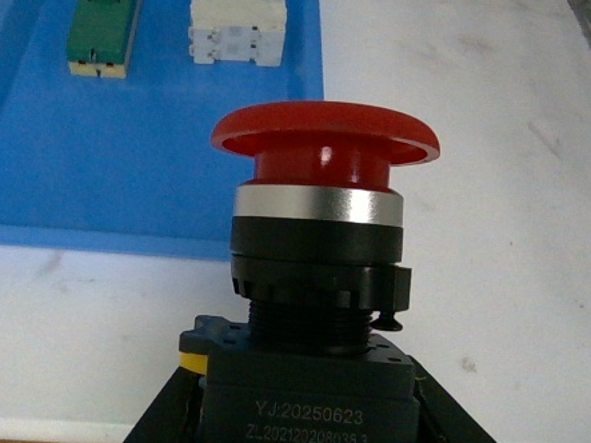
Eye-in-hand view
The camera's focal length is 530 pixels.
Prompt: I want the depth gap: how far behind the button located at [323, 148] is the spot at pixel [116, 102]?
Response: About 32.7cm further away.

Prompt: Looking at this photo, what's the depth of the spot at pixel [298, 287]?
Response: It's about 7.7cm away.

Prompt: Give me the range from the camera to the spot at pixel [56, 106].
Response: It's 39.7cm away.

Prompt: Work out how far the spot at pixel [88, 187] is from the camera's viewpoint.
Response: Approximately 36.2cm.

